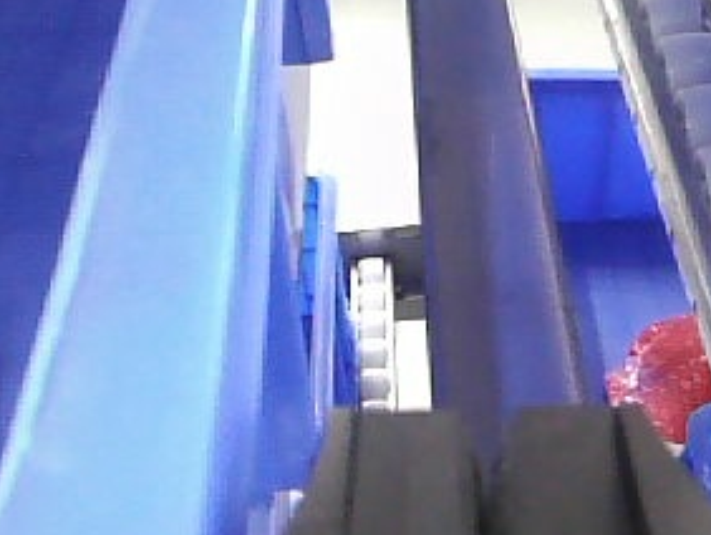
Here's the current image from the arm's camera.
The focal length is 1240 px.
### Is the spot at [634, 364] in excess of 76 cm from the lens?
yep

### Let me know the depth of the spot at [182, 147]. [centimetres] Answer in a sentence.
In camera coordinates, the spot at [182, 147] has a depth of 14.4 cm.

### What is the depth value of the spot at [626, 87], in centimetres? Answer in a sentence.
Along the camera's viewing axis, the spot at [626, 87] is 51.3 cm out.

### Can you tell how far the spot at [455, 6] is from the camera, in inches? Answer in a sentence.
The camera sees the spot at [455, 6] at a depth of 17.7 in.

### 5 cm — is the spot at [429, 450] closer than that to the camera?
nope

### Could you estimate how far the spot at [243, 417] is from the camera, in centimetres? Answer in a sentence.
The camera sees the spot at [243, 417] at a depth of 11.7 cm.

